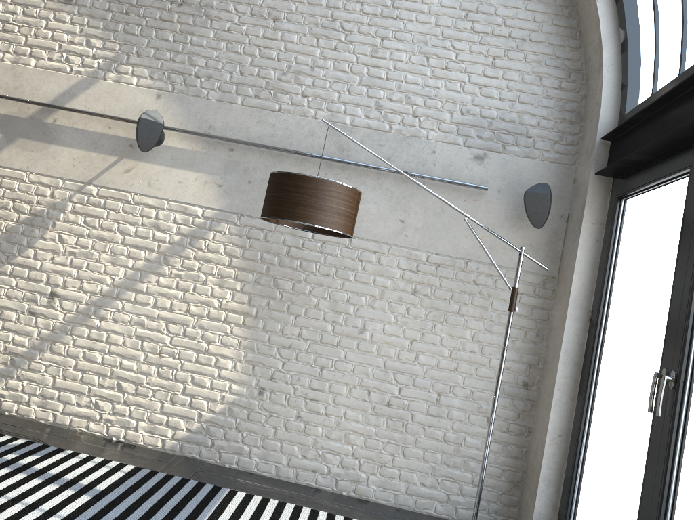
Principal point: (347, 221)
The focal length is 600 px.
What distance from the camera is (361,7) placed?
4.43 m

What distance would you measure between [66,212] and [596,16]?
13.0 feet

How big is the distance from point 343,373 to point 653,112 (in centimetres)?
251

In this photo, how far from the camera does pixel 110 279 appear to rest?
14.2ft

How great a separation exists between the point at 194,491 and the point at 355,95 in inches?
111

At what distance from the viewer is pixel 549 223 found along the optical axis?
13.7 ft

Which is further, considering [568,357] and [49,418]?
[49,418]

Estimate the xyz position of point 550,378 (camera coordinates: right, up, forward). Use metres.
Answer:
(1.30, -1.01, 3.83)

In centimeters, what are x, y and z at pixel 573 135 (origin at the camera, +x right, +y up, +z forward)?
(160, 61, 423)

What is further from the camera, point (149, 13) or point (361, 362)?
point (149, 13)

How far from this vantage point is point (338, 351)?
4153 mm

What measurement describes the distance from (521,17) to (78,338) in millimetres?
3930

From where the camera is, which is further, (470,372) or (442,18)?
(442,18)

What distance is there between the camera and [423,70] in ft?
14.2

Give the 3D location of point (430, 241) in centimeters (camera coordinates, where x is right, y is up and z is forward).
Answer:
(58, -14, 420)

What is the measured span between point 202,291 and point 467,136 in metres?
2.18

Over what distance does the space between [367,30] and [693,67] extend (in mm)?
2225

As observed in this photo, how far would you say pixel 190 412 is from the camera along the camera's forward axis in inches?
164

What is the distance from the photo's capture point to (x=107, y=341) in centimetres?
426

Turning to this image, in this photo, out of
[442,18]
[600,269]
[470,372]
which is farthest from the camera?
[442,18]

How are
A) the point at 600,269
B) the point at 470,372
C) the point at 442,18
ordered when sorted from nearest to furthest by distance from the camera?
the point at 600,269 < the point at 470,372 < the point at 442,18

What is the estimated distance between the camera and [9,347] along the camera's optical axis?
4301 mm

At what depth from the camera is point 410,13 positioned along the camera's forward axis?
4396 mm
